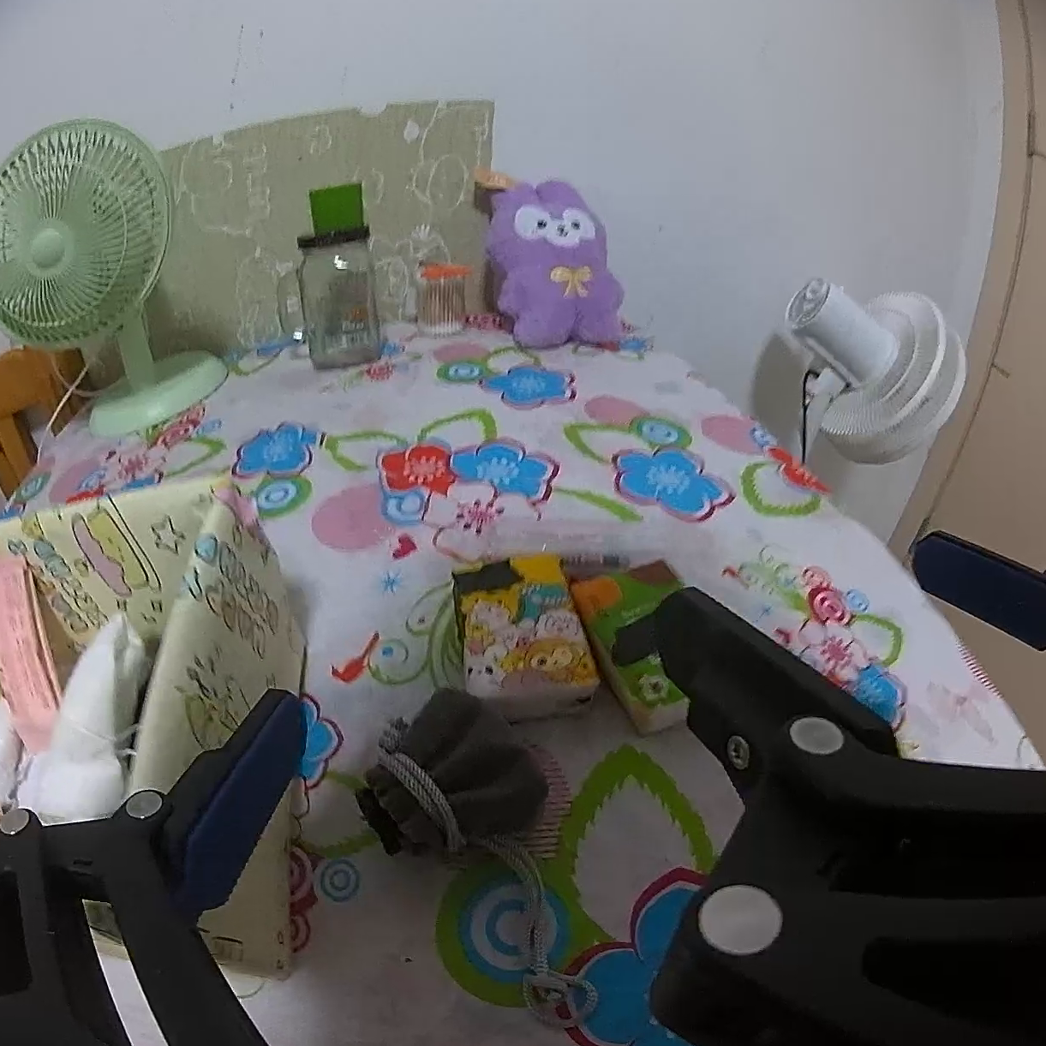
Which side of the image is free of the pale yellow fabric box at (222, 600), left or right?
right
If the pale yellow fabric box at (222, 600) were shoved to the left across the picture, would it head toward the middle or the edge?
the edge
